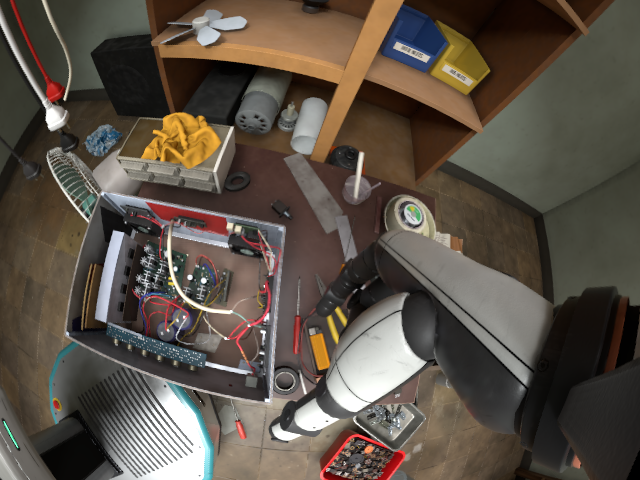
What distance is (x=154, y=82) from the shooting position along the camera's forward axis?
77.9 centimetres

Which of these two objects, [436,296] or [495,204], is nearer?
[436,296]

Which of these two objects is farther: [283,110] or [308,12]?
[283,110]

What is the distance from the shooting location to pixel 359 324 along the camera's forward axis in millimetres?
108

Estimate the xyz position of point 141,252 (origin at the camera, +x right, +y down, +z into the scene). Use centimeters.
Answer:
(-31.1, 2.2, 35.4)

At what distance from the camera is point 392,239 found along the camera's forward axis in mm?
147

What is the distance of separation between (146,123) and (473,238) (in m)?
1.551

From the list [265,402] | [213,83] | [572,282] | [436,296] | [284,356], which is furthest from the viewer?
[572,282]

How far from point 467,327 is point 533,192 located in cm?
194.5

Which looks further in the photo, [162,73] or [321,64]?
[162,73]

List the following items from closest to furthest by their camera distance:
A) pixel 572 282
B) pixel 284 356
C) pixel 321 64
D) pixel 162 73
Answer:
pixel 284 356 < pixel 321 64 < pixel 162 73 < pixel 572 282

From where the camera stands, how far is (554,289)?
1.251 meters

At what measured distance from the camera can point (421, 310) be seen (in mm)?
92

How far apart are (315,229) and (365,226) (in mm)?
109

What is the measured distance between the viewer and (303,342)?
0.416 meters

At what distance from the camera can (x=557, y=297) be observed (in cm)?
120.7

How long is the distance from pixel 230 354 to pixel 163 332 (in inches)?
4.74

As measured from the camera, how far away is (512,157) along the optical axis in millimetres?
1075

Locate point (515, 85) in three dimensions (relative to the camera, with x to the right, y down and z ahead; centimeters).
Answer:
(50.6, -40.0, 41.1)

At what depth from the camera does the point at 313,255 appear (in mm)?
471

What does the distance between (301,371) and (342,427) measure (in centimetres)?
68.0

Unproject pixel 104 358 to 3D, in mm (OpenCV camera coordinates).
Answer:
(-625, 344, 468)

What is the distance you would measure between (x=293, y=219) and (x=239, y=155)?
0.618 ft
